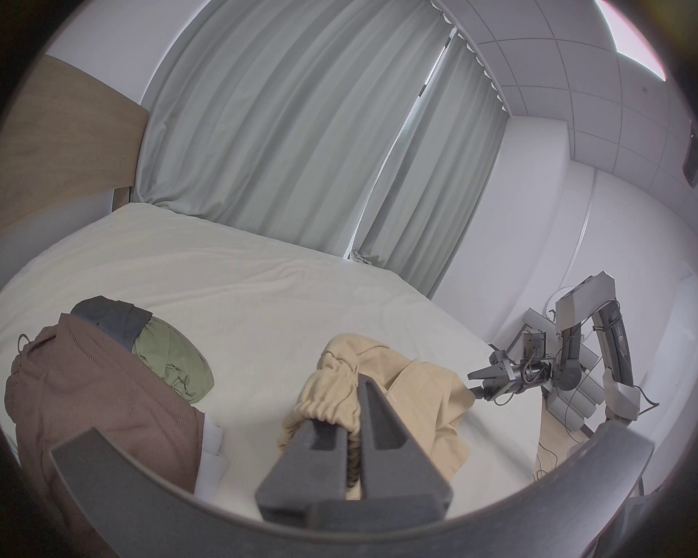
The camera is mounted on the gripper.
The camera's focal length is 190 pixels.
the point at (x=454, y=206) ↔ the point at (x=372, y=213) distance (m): 0.98
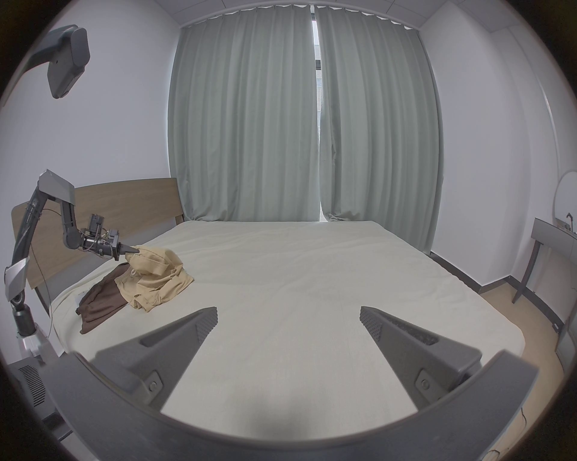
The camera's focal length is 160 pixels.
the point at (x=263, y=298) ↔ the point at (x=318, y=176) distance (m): 1.17
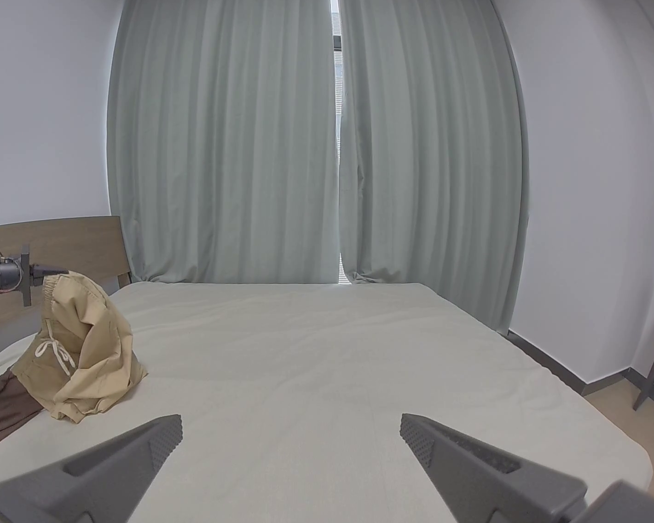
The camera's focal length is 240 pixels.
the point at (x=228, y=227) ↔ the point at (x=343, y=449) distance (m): 1.33
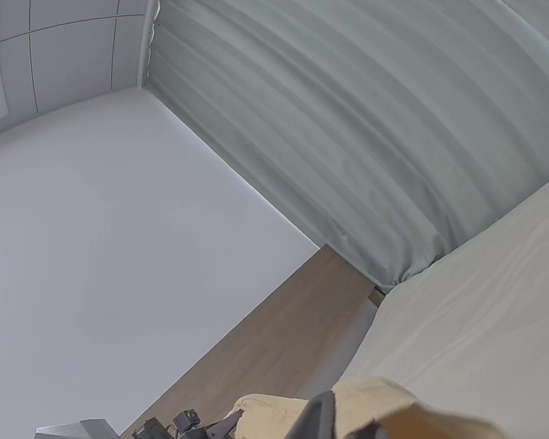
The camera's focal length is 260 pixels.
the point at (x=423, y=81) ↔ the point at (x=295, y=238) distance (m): 1.09
